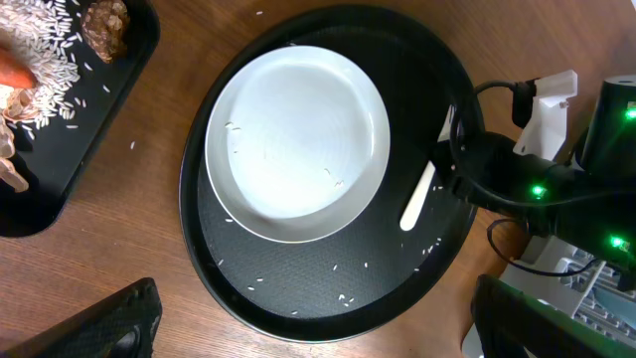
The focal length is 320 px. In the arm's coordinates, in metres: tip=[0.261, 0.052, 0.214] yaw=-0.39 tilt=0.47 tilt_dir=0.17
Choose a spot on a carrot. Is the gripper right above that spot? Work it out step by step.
Carrot: at (16, 75)
Where the gripper would land: (222, 167)
Error right in the image ~ -0.133 m
Error up in the image ~ 0.075 m
Image right, in the arm's axes = (cos(yaw), sin(yaw)) = (cos(-0.39), sin(-0.39)) = (0.925, -0.380)
Image up, in the arm's axes = (-sin(yaw), cos(yaw)) = (0.380, 0.925)
Move = error right * image right + error up * image up = -0.133 * (0.925, -0.380) + 0.075 * (0.380, 0.925) = (-0.095, 0.120) m
Goal = tip + move = (0.261, 0.052) + (-0.095, 0.120) = (0.166, 0.172) m
Length of the move = sqrt((-0.095)**2 + 0.120**2) = 0.153 m
Lined up (within 0.02 m)? 0.153 >= 0.02, so no
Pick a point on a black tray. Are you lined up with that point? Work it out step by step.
Black tray: at (292, 308)
Where the gripper would land: (222, 167)
Error right in the image ~ 0.069 m
Error up in the image ~ -0.170 m
Image right, in the arm's axes = (cos(yaw), sin(yaw)) = (cos(-0.39), sin(-0.39)) = (0.925, -0.380)
Image up, in the arm's axes = (-sin(yaw), cos(yaw)) = (0.380, 0.925)
Move = error right * image right + error up * image up = 0.069 * (0.925, -0.380) + (-0.170) * (0.380, 0.925) = (-0.001, -0.183) m
Goal = tip + move = (0.261, 0.052) + (-0.001, -0.183) = (0.260, -0.131) m
Length of the move = sqrt((-0.001)**2 + (-0.183)**2) = 0.183 m
Lined up (within 0.02 m)? 0.183 >= 0.02, so no
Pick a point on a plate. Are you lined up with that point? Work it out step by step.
Plate: at (299, 135)
Where the gripper would land: (222, 167)
Error right in the image ~ 0.076 m
Error up in the image ~ 0.027 m
Image right, in the arm's axes = (cos(yaw), sin(yaw)) = (cos(-0.39), sin(-0.39)) = (0.925, -0.380)
Image up, in the arm's axes = (-sin(yaw), cos(yaw)) = (0.380, 0.925)
Move = error right * image right + error up * image up = 0.076 * (0.925, -0.380) + 0.027 * (0.380, 0.925) = (0.081, -0.004) m
Goal = tip + move = (0.261, 0.052) + (0.081, -0.004) = (0.342, 0.048) m
Length of the move = sqrt(0.081**2 + (-0.004)**2) = 0.081 m
Lined up (within 0.02 m)? 0.081 >= 0.02, so no
